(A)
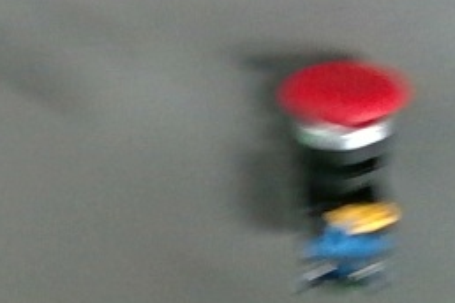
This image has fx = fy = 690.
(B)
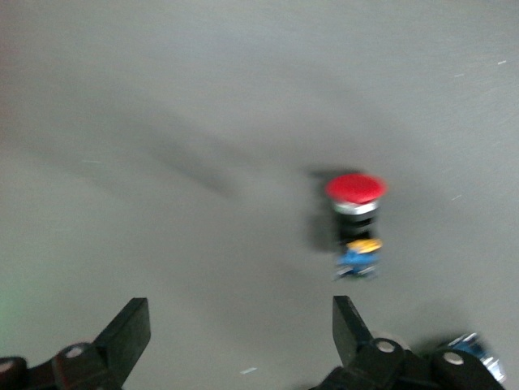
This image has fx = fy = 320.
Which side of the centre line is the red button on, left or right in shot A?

Right

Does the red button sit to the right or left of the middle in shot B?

Right

